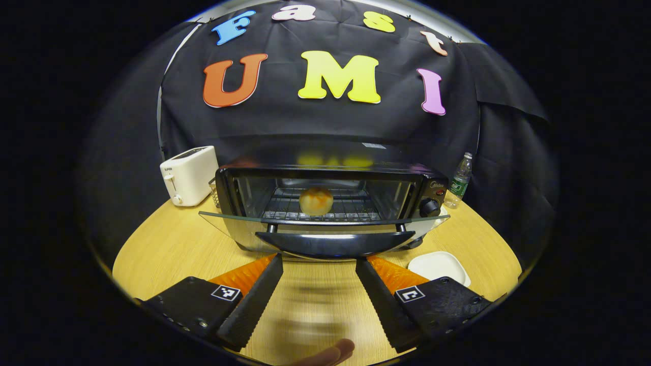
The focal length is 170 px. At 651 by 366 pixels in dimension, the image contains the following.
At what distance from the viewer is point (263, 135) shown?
54.5 cm

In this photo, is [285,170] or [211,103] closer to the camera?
[285,170]

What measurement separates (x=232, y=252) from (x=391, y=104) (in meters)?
0.733

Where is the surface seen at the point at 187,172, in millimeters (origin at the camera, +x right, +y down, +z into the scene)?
(-354, -44, 313)

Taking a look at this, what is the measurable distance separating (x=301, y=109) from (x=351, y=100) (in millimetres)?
187

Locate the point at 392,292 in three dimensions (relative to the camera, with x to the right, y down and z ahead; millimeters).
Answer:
(43, 74, 73)

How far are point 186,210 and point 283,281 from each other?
0.357m

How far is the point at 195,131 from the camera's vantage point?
48.6 centimetres

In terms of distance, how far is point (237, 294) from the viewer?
0.062m

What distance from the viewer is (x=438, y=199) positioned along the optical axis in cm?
18.5

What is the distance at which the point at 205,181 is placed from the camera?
0.398m

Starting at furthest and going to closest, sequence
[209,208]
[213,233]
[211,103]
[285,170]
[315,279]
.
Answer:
1. [211,103]
2. [209,208]
3. [213,233]
4. [315,279]
5. [285,170]

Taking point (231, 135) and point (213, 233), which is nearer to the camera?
point (213, 233)

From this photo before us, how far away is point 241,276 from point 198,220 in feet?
1.086

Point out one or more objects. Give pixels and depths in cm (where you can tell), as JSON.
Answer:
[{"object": "round bread roll", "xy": [317, 201], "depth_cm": 28.0}, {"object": "empty white plate", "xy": [437, 265], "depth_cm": 21.8}, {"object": "black electric oven", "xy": [330, 175], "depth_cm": 16.8}, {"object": "water bottle", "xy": [461, 180]}, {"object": "white toaster", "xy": [189, 175], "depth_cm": 32.1}, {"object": "wooden table", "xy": [168, 249]}]

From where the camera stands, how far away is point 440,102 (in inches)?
19.99

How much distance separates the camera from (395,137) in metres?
0.591

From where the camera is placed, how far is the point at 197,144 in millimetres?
513
